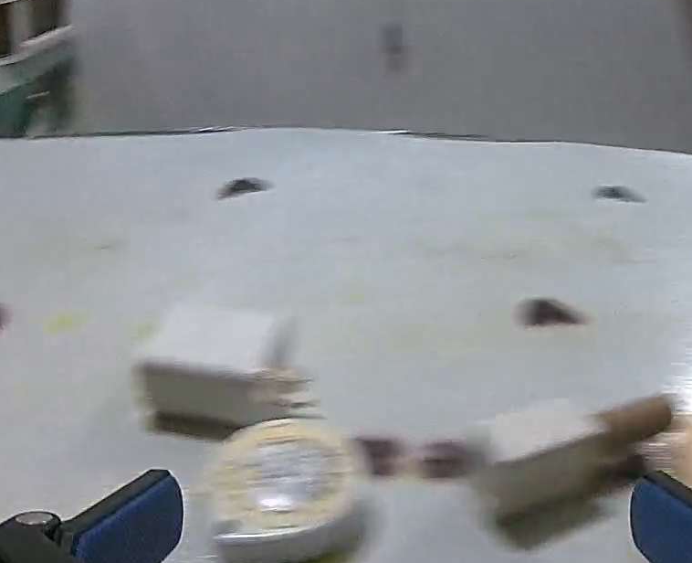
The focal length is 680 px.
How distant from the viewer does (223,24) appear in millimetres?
1032

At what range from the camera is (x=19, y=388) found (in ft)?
0.897

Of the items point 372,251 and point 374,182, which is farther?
point 374,182

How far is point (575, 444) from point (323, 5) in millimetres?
942

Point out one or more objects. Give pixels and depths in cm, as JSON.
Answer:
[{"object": "brown stick", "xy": [636, 418], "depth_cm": 22.0}]

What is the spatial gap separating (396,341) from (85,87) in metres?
0.995

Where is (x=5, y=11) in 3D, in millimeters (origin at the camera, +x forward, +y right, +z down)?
(831, -488, -385)

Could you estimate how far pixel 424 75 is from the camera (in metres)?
1.042

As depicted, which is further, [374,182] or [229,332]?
[374,182]

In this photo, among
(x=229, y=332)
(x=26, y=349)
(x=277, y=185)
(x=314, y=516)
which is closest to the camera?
(x=314, y=516)

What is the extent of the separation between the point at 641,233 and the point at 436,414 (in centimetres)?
21.3

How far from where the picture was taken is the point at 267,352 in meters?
0.251

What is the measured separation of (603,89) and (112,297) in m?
0.922

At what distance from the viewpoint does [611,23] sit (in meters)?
0.962

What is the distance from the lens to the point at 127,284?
1.134 ft

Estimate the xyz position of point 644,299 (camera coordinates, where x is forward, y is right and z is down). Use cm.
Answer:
(32.7, 15.3, 0.8)

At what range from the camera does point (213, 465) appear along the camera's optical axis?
21.6 cm

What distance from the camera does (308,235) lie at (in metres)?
0.387
